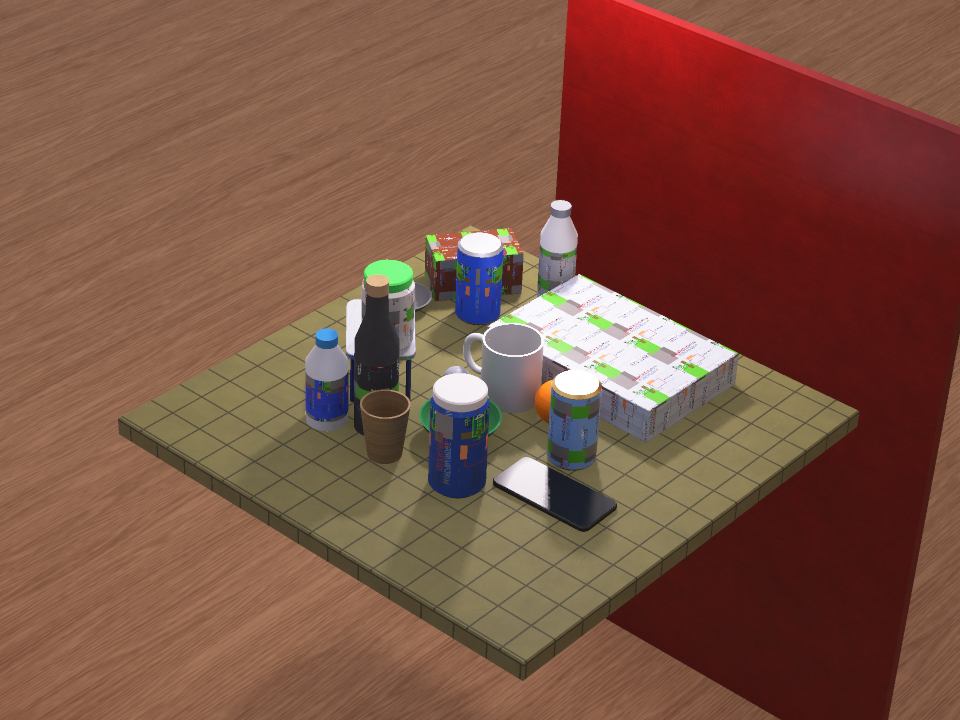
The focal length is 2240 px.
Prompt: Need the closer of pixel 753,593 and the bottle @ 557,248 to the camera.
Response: the bottle @ 557,248

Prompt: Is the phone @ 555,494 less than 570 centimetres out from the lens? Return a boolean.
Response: true

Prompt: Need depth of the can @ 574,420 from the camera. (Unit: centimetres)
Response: 291 centimetres

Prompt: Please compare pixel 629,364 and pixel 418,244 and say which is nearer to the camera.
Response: pixel 629,364

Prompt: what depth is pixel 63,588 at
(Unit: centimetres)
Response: 403 centimetres

